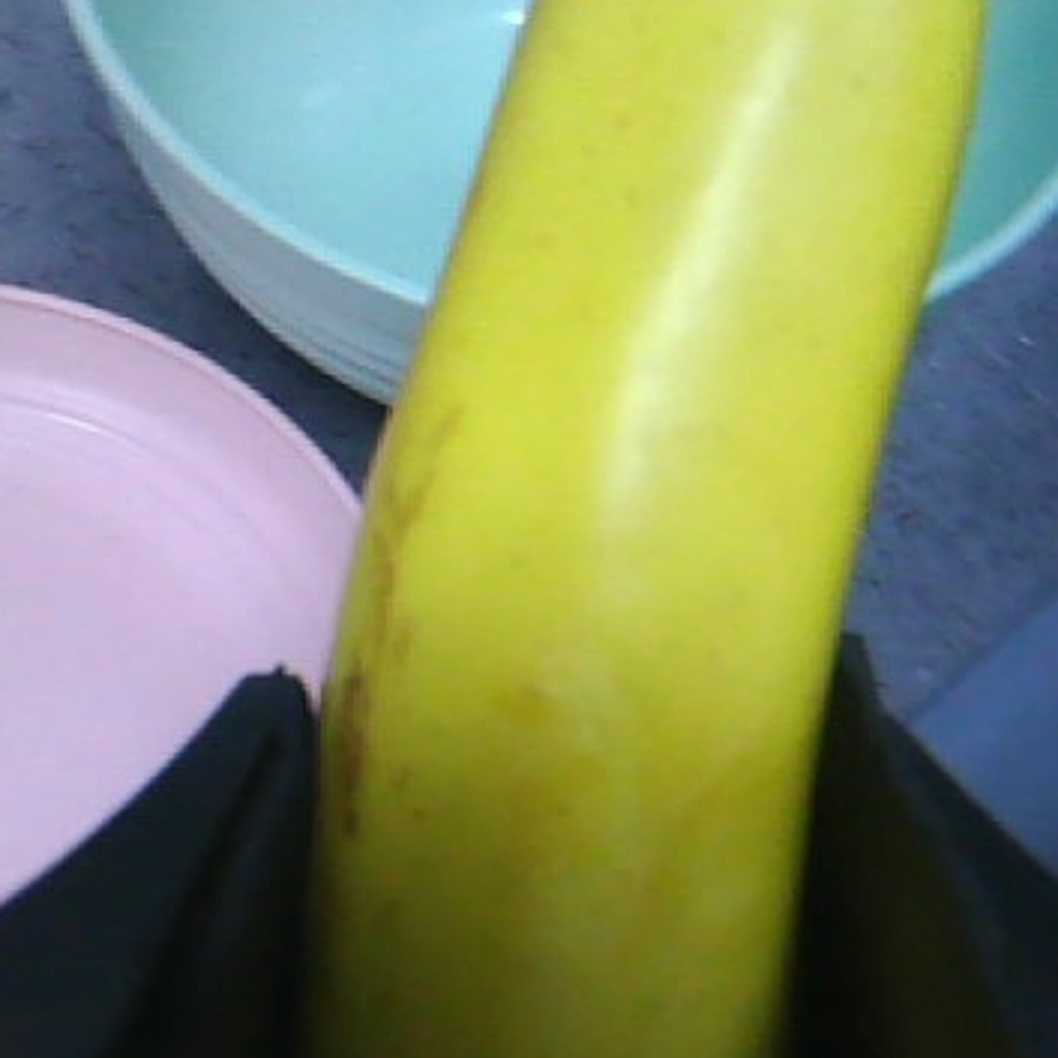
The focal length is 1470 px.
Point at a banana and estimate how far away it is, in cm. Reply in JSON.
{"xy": [630, 457], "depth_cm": 10.5}
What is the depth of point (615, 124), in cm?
11.1
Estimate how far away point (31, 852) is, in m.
0.260
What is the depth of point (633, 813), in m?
0.103
